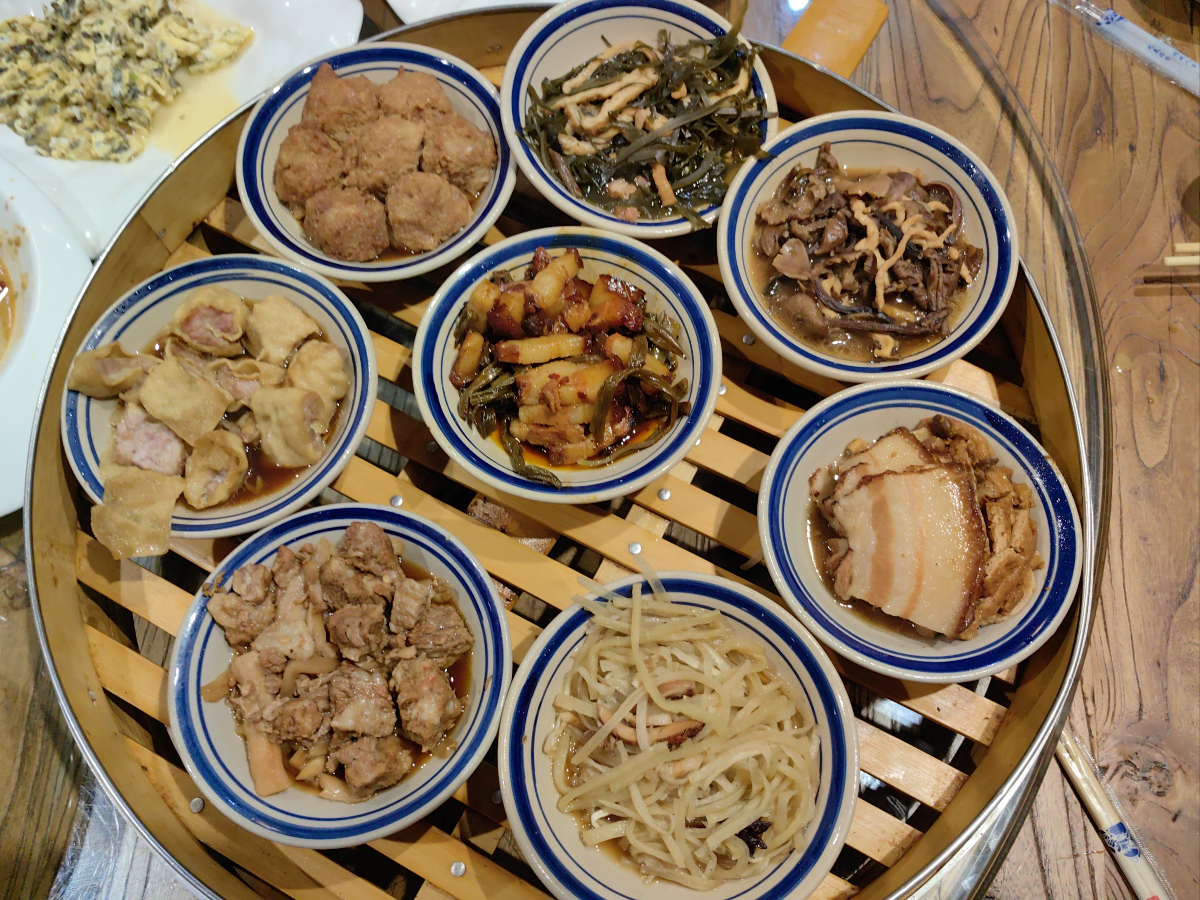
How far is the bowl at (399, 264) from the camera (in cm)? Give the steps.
Edge pixels: (235, 163), (517, 165)
Real span ≈ 16.6 cm
Apparent span = √((517 − 235)² + (165 − 163)²) = 282 px
Focal length ≈ 940 px
Distance = focal length × real span / apparent span = 940 × 16.6 / 282 = 55.3 cm
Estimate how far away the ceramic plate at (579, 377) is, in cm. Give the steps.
Edge pixels: (413, 363), (721, 365)
Real span ≈ 16.7 cm
Apparent span = √((721 − 413)² + (365 − 363)²) = 308 px
Distance = focal length × real span / apparent span = 940 × 16.7 / 308 = 51.0 cm
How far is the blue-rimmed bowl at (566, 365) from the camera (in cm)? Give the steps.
Edge pixels: (412, 365), (720, 365)
Real span ≈ 16.7 cm
Apparent span = 720 − 412 = 308 px
Distance = focal length × real span / apparent span = 940 × 16.7 / 308 = 51.0 cm
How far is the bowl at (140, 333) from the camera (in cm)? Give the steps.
Edge pixels: (62, 393), (377, 393)
Real span ≈ 16.7 cm
Apparent span = 377 − 62 = 315 px
Distance = focal length × real span / apparent span = 940 × 16.7 / 315 = 49.8 cm
